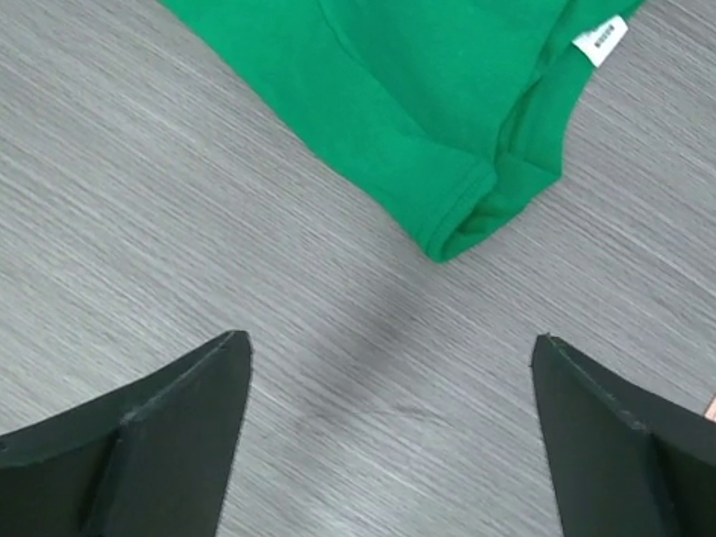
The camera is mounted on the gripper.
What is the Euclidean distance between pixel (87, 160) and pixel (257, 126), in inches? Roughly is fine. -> I get 3 inches.
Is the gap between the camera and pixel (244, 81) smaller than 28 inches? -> Yes.
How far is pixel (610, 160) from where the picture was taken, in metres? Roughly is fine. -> Somewhere near 0.30 metres.
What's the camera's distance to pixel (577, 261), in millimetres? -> That's 299 millimetres.
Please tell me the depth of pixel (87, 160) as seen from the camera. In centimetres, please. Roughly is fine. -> 31 centimetres, roughly.
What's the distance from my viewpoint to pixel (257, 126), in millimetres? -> Its depth is about 308 millimetres.
